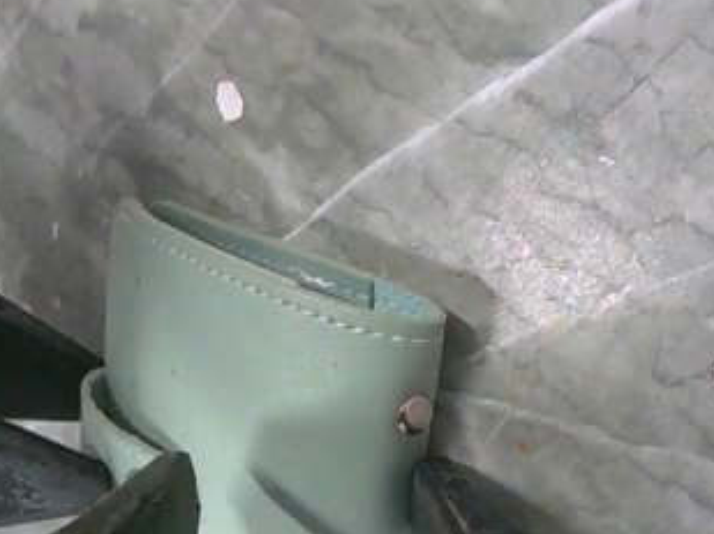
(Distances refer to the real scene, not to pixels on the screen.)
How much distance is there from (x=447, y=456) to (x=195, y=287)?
0.170ft

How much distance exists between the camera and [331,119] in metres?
0.15

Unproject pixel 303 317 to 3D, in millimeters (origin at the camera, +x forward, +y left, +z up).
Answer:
(141, 8, -8)

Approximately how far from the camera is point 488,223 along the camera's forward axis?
0.447ft

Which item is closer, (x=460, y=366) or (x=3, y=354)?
(x=460, y=366)

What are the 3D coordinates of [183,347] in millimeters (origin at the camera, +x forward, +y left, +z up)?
(162, 31, -15)

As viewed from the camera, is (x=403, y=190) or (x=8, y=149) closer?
(x=403, y=190)

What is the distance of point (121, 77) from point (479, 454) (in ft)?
0.34

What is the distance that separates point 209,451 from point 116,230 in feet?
0.16

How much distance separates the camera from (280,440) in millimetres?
148

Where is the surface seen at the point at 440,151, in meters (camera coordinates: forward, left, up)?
(0.140, -0.012, 0.017)

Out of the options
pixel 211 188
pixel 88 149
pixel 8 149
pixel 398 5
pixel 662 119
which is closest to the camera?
pixel 662 119

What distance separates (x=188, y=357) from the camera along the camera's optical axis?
16.1 cm

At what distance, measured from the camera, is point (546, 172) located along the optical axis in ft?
0.42

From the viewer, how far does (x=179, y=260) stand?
0.527ft

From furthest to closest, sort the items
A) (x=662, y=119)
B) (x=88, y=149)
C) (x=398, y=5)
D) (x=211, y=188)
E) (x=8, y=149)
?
(x=8, y=149)
(x=88, y=149)
(x=211, y=188)
(x=398, y=5)
(x=662, y=119)

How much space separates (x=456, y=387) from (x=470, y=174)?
33 mm

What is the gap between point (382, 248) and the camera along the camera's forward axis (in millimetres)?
150

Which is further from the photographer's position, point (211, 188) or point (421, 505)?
point (211, 188)

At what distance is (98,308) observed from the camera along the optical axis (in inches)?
8.14

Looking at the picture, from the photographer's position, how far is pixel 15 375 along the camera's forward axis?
184 mm

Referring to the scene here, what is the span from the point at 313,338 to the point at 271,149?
0.04 metres

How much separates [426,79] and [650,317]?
0.05 m
